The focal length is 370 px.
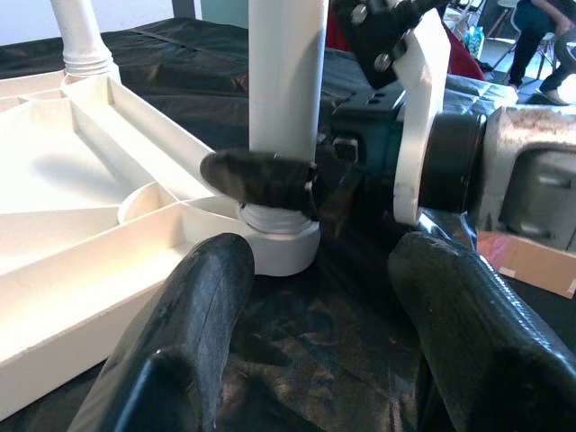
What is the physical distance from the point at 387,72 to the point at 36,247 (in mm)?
185

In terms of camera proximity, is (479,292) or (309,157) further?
(309,157)

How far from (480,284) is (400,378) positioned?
0.107 m

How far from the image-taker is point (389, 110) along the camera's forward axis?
15.4 centimetres

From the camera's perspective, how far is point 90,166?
0.259 metres

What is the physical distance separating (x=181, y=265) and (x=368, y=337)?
12.2cm

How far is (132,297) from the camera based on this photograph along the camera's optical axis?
0.145 m

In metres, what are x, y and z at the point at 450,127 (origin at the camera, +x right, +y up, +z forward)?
(0.064, 0.036, 0.147)

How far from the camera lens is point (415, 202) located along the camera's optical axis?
151 millimetres

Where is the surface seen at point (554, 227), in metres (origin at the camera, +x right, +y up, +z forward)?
(0.098, -0.004, 0.136)

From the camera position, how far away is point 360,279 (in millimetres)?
200

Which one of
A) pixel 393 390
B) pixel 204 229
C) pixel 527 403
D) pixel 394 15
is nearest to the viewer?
pixel 527 403

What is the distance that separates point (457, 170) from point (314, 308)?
0.094 meters

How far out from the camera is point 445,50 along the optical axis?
0.473 feet

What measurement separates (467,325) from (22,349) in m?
0.138

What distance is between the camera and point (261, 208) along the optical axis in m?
0.179

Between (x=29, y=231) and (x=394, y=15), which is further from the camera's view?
(x=29, y=231)

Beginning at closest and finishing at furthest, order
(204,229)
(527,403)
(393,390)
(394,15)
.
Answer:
(527,403) < (394,15) < (393,390) < (204,229)

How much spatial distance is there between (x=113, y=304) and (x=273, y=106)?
0.105m

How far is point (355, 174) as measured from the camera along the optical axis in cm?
16.9

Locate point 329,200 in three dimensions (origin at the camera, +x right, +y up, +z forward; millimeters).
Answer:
(17, 8, 167)

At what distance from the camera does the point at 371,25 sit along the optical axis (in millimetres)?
128

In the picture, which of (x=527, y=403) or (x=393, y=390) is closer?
(x=527, y=403)
